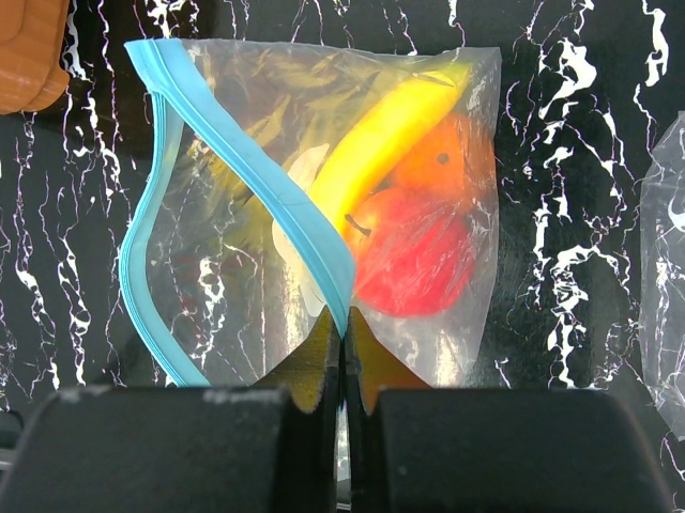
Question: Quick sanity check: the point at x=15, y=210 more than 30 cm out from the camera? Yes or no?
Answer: yes

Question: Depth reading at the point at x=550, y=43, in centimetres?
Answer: ~30.9 cm

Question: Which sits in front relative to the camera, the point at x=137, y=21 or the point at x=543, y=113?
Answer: the point at x=543, y=113

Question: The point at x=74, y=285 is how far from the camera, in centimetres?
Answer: ~42.7 cm

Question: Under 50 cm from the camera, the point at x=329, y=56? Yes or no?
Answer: yes

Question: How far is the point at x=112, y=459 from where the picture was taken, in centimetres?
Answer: ~3.1 cm

